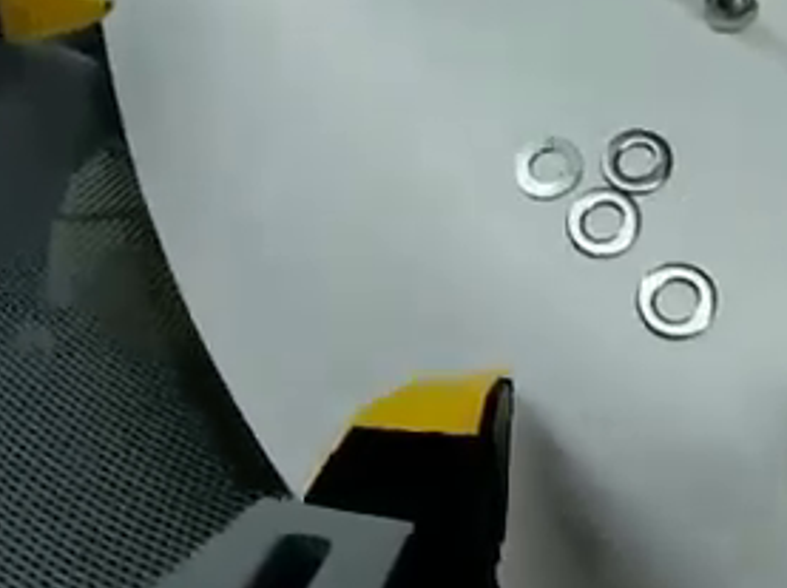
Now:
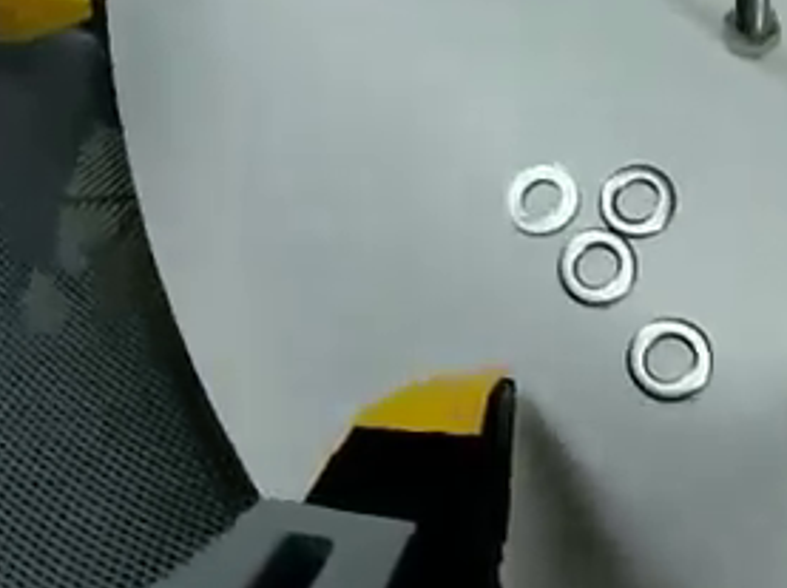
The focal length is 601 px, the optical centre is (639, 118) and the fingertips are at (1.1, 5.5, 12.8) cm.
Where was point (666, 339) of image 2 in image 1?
[671, 283]
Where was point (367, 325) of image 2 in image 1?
[381, 301]
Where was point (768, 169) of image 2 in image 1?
[755, 127]
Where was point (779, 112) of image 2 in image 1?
[763, 80]
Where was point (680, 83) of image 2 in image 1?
[668, 60]
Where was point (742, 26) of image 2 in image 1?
[722, 4]
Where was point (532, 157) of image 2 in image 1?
[535, 131]
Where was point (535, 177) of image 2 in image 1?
[539, 147]
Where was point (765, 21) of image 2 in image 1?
out of view
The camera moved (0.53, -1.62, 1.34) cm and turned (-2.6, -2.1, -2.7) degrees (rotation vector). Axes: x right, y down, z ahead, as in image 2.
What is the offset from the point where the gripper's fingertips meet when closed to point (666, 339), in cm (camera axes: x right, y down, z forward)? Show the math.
In image 1: (671, 283)
Lens distortion: too large to triangulate
Estimated depth ≈ 13.4 cm
Right of the camera ≈ 0.6 cm
Down from the camera ≈ 5.2 cm
Offset = (right, down, depth) − fingertips = (0.6, 5.2, 13.4) − (1.1, 5.5, 12.8) = (-0.5, -0.3, 0.6) cm
Between the fingers? maybe
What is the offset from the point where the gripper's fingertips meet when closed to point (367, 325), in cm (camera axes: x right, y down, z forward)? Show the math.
In image 1: (381, 301)
Lens distortion: too large to triangulate
Estimated depth ≈ 14.4 cm
Right of the camera ≈ -7.4 cm
Down from the camera ≈ 5.6 cm
Offset = (right, down, depth) − fingertips = (-7.4, 5.6, 14.4) − (1.1, 5.5, 12.8) = (-8.5, 0.1, 1.6) cm
Between the fingers? no
